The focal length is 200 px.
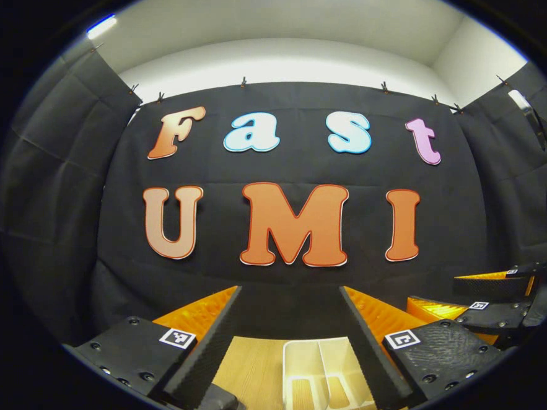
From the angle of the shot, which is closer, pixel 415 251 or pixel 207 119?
pixel 415 251

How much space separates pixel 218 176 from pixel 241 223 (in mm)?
221

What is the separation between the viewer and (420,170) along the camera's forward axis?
0.633 meters

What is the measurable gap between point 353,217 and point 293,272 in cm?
29.9

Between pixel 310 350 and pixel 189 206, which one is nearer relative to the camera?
pixel 310 350

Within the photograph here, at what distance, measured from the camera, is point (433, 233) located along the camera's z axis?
567mm

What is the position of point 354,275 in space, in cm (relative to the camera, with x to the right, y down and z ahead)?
(28.1, 28.3, 61.5)

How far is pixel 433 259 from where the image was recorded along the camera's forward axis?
541 millimetres

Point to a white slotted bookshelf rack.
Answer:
[321,365]

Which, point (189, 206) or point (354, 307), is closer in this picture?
point (354, 307)

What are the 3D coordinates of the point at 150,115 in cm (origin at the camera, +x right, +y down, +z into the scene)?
(-73.3, -58.9, 88.7)

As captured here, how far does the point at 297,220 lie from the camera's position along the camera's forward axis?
0.659m

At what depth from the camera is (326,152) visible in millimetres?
715

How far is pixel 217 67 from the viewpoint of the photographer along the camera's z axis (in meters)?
0.939

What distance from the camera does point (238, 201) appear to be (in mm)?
695

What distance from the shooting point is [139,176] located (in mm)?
788

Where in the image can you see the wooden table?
(256,365)

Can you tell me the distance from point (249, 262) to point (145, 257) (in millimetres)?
473

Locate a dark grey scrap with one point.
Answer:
[216, 405]

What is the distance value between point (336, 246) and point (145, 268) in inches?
30.85
